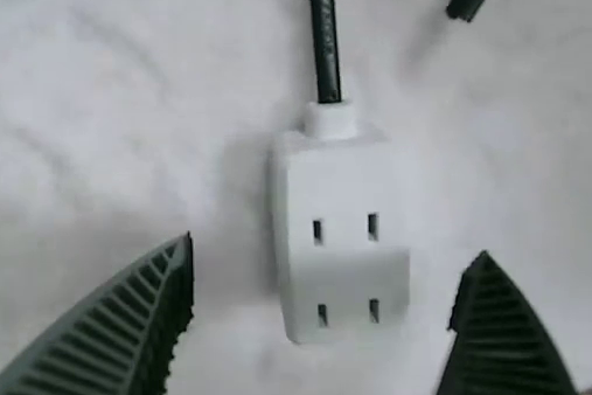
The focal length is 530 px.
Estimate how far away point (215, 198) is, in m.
0.14
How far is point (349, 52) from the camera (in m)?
0.12
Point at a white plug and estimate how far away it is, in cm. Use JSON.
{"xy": [342, 255], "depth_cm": 12.0}
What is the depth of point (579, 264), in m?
0.14
